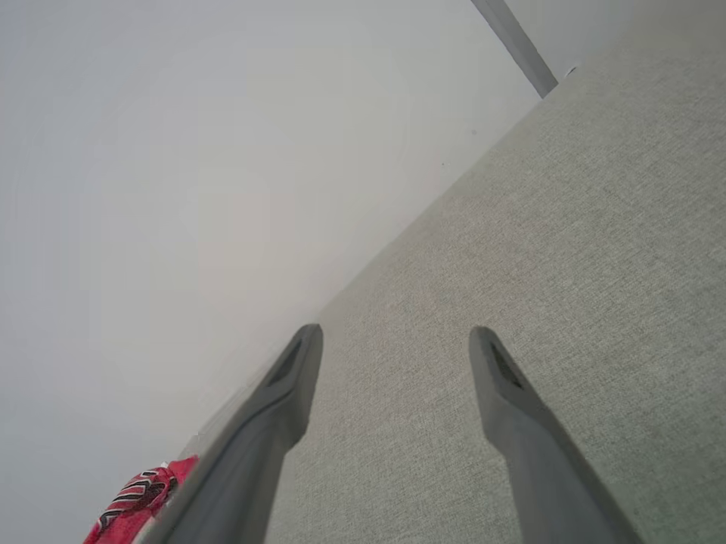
**Question:** Ranking point x=265, y=322 and point x=416, y=389 by distance from the camera, which comes out farther?
**Answer:** point x=265, y=322

**Question:** Let me know whether point x=49, y=44 is farther from the camera than 260 millimetres. Write 1 for yes and 0 for no.
**Answer:** 1

**Question:** How far away does point x=331, y=390 sit from the point where this was shot? A rough figure will do.
**Answer:** 310 millimetres

**Question:** depth of point x=647, y=354
A rough figure will do.
**Answer:** 142 millimetres

**Question:** What depth would a depth sensor at the camera report for point x=408, y=344? A rough figure will do.
**Answer:** 265 millimetres

**Question:** What distance is point x=286, y=32 from the camera at? A rough figure will do.
**Answer:** 477 millimetres

**Question:** Tell me how far it is between point x=416, y=389 and point x=331, y=390. A rough figure will do.
**Answer:** 100 millimetres

**Question:** Point x=286, y=32 to point x=265, y=322, how far? A rough figure will do.
**Answer:** 496 millimetres

